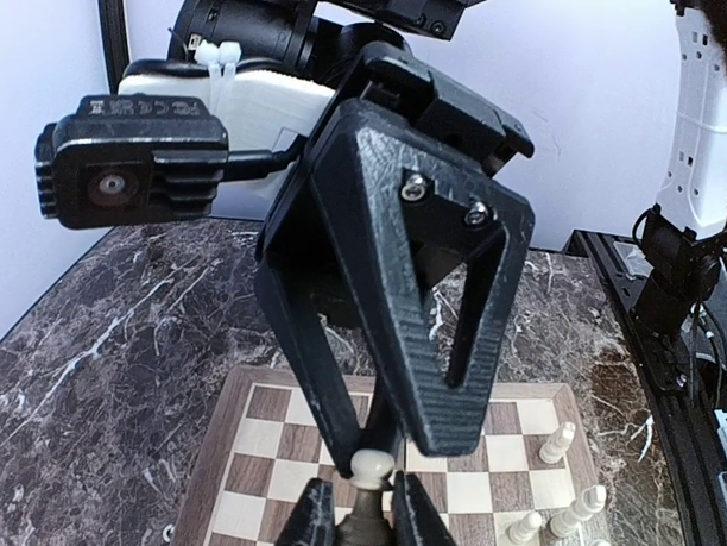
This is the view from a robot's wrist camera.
> I'd like to know the distance between the spot at pixel x=573, y=242 and the spot at pixel x=316, y=290. In centimetres, please. Answer in JSON.
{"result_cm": 55.9}
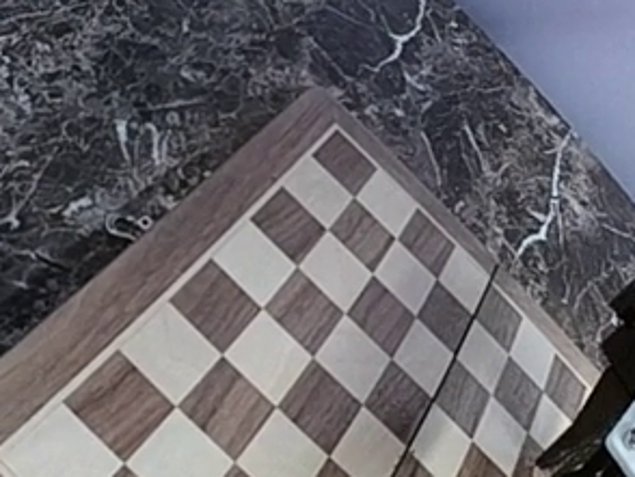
> I'd like to know the distance between the spot at pixel x=549, y=76 and the spot at pixel x=258, y=227. In centimetres, please. Answer in JSON.
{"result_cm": 46.8}
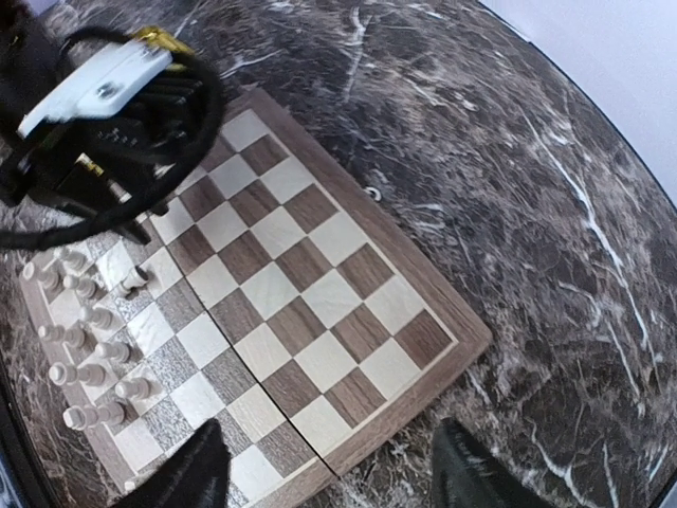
> I'd like to know the distance between the spot at pixel x=318, y=382 and the spot at pixel x=622, y=412. In centimetres, please. Answer in JSON.
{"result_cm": 27.9}
